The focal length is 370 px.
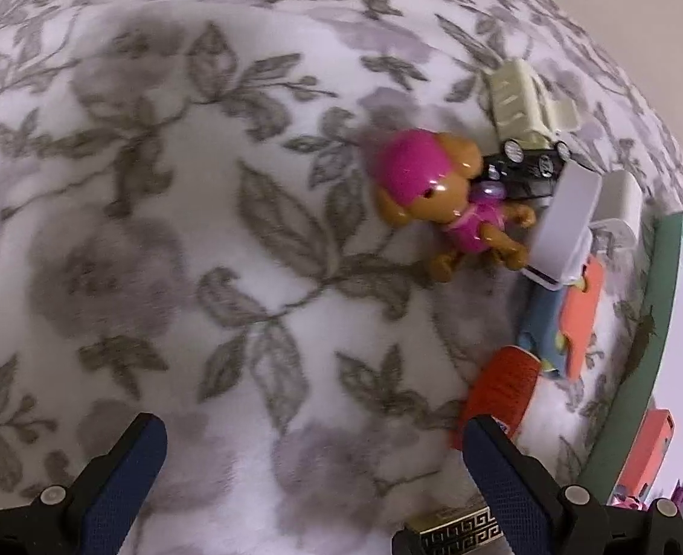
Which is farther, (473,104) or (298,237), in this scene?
(473,104)

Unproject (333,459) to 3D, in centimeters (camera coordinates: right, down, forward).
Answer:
(-0.3, 7.2, 13.6)

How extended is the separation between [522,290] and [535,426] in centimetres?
7.2

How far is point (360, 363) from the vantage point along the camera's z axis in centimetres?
14.6

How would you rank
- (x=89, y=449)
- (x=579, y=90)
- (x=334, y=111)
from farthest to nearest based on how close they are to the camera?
(x=579, y=90) > (x=334, y=111) > (x=89, y=449)

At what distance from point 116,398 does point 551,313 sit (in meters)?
0.193

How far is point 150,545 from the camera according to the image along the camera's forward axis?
0.107 metres

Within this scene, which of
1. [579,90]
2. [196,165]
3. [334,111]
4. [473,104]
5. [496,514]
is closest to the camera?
[496,514]

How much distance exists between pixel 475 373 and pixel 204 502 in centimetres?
13.1

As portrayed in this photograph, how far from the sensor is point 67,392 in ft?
0.368

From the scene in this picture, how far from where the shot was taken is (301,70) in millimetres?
167

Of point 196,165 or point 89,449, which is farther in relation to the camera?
point 196,165

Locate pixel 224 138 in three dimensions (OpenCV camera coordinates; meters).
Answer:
(-0.050, -0.062, 0.149)

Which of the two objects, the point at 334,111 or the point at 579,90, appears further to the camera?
the point at 579,90

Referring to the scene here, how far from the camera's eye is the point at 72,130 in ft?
0.430

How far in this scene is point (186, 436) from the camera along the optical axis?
12.3 cm

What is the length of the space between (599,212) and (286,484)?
0.709 feet

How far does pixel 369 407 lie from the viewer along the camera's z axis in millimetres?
144

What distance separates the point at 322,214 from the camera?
6.07 inches

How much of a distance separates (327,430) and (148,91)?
174mm

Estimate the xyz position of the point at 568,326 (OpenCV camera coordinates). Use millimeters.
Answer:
(113, 21, 158)

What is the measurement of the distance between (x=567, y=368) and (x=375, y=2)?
0.242 metres

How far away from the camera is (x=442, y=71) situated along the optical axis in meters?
0.187
